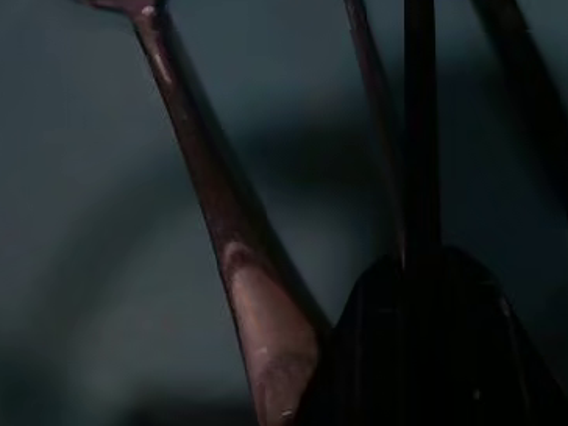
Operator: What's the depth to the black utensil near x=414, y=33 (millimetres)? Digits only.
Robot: 118
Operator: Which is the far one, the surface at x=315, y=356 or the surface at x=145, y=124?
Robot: surface at x=145, y=124
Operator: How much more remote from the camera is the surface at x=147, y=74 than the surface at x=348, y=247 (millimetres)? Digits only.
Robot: 25
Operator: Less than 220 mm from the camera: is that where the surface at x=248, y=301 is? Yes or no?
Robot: Yes.
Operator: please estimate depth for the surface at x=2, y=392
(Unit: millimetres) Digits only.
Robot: 122
